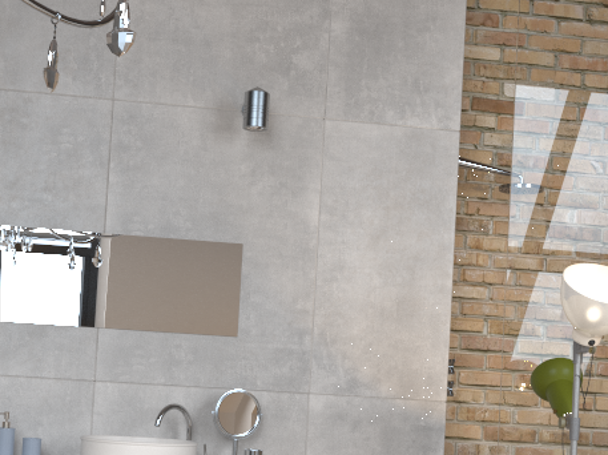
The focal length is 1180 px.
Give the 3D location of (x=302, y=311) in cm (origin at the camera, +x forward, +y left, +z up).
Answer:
(480, 1, -34)

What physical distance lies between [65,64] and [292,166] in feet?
3.27

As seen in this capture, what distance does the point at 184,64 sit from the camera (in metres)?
4.84

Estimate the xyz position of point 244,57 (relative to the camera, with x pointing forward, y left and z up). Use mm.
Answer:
(4887, 246, 689)

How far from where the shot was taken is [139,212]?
4.73m

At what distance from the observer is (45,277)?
462 cm

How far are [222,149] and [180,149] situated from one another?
173 mm

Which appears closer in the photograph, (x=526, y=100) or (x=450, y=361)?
(x=526, y=100)

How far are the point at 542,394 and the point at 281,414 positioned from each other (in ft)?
3.67

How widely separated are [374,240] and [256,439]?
953 millimetres

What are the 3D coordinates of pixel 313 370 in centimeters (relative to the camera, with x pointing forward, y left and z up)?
(477, -4, -58)

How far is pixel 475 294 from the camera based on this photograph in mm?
5381

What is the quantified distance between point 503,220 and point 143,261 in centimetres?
174

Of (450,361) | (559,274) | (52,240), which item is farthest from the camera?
(450,361)

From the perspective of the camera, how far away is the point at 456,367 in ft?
17.5

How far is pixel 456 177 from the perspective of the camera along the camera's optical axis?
4990mm

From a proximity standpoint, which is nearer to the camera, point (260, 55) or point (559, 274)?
point (559, 274)

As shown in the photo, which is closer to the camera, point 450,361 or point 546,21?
point 546,21

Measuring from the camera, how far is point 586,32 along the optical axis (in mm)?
4483

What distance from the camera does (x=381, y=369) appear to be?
4826 millimetres

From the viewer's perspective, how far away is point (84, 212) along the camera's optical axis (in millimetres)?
4689

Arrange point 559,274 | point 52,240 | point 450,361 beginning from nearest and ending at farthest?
point 559,274 < point 52,240 < point 450,361

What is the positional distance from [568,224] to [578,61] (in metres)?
0.60
